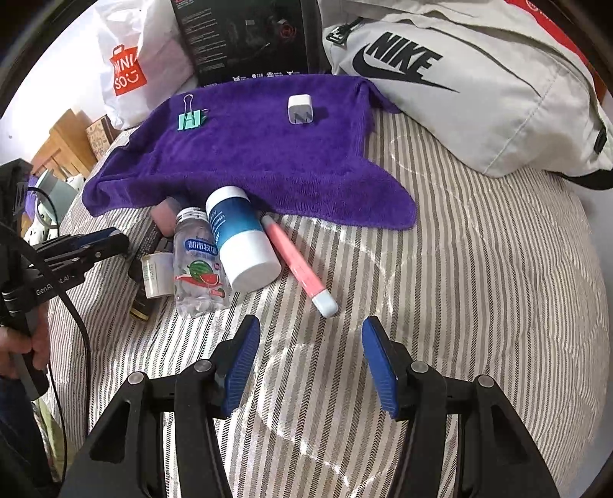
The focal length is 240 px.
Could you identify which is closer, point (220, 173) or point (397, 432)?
point (397, 432)

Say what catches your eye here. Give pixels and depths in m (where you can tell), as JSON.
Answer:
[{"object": "pink pen", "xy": [297, 264], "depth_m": 0.152}, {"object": "small white jar", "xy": [155, 274], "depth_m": 0.143}, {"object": "clear candy bottle", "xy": [197, 264]}, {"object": "grey Nike bag", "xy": [460, 77]}, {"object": "towel", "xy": [249, 153], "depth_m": 0.221}]

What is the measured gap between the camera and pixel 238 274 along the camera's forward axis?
0.448 feet

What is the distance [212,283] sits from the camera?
145mm

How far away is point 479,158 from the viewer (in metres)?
0.18

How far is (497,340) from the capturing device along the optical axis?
0.418 ft

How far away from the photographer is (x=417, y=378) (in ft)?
0.22

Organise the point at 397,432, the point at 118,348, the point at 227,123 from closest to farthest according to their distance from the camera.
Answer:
the point at 397,432
the point at 118,348
the point at 227,123

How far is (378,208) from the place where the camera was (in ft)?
0.53

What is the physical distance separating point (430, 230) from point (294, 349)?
0.14 meters

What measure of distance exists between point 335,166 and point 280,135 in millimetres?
83

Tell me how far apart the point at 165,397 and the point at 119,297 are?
0.17 meters

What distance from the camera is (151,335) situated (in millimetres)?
153

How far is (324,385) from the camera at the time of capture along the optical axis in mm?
131

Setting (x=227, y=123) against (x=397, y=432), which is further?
(x=227, y=123)

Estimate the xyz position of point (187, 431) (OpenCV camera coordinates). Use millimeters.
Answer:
(-34, 46, 44)

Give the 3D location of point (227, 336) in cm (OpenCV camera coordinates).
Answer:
(-5.8, 5.3, 14.9)

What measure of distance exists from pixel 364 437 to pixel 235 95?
411mm
